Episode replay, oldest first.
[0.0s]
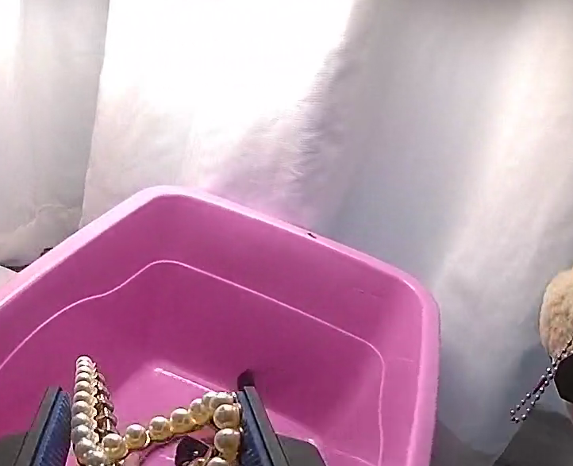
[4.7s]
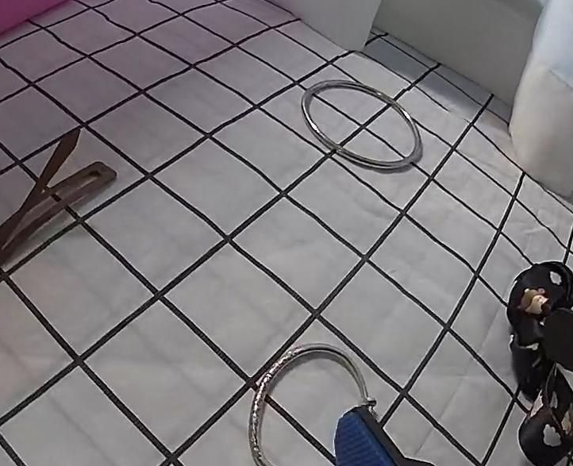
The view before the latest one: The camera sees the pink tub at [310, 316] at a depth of 40.5 cm.
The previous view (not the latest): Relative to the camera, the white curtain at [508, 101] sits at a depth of 34.4 cm.
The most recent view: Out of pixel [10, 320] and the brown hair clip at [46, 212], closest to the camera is pixel [10, 320].
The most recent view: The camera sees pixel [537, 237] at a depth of 26.1 cm.
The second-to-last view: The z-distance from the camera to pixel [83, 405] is 10.9 cm.
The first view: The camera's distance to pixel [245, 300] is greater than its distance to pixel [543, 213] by 9.8 cm.
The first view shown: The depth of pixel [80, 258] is 30.3 cm.
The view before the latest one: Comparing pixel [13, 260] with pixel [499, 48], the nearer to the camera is pixel [499, 48].
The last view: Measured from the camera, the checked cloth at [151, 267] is 18.3 cm away.
